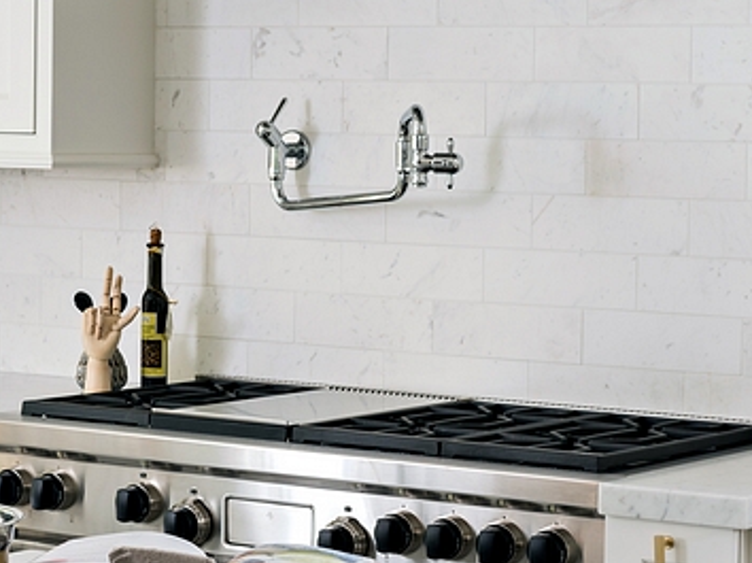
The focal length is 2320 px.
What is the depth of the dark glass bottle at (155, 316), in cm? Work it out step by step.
Edges: (155, 227), (154, 384)
Physical span ≈ 31.7 cm
Span in pixels = √((155 − 154)² + (384 − 227)²) = 157 px
Depth = focal length × physical span ÷ span in pixels = 2320 × 31.7 ÷ 157 = 468.4 cm
